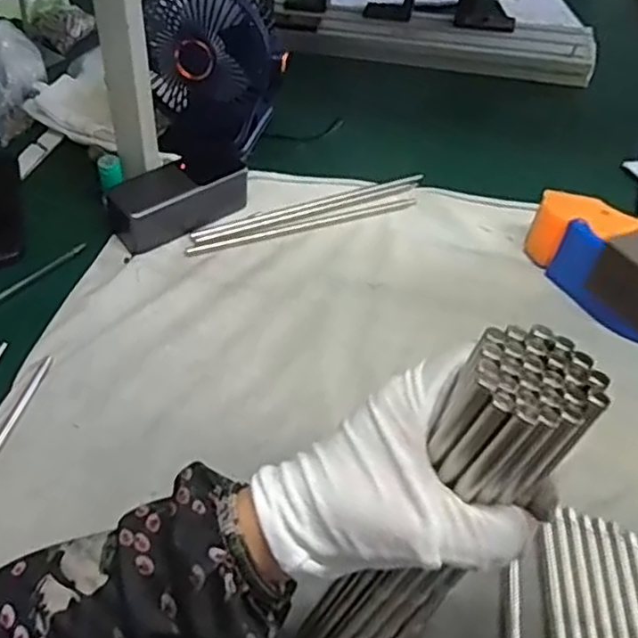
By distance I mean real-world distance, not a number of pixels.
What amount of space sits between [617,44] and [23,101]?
0.78 m

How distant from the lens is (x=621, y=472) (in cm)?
50.1

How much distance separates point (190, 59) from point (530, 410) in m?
0.50

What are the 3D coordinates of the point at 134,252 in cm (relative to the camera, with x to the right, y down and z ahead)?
(-17.1, -6.2, 60.6)

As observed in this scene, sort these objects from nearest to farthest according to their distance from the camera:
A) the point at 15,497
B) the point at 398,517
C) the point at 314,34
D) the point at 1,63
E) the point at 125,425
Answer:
1. the point at 398,517
2. the point at 15,497
3. the point at 125,425
4. the point at 1,63
5. the point at 314,34

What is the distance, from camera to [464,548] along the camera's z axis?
27.3 centimetres

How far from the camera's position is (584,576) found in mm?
454

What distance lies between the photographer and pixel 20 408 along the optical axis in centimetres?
48.9

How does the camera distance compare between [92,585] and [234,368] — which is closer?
[92,585]

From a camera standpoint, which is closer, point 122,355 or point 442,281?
point 122,355

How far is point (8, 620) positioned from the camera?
0.29 metres

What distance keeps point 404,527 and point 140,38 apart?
0.45 m

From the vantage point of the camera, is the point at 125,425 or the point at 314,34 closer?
the point at 125,425

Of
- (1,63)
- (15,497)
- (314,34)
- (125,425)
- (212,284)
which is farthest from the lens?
(314,34)

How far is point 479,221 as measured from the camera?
67.3cm

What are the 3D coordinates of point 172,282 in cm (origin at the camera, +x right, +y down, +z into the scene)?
(-13.0, -3.3, 58.7)

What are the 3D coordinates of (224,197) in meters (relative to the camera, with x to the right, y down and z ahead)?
(-0.093, -0.119, 0.645)

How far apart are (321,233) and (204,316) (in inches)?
5.88

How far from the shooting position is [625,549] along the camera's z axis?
1.540ft

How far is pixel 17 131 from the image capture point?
0.74 m

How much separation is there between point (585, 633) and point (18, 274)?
0.48 m

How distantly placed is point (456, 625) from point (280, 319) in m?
0.24

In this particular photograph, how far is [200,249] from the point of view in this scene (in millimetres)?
622
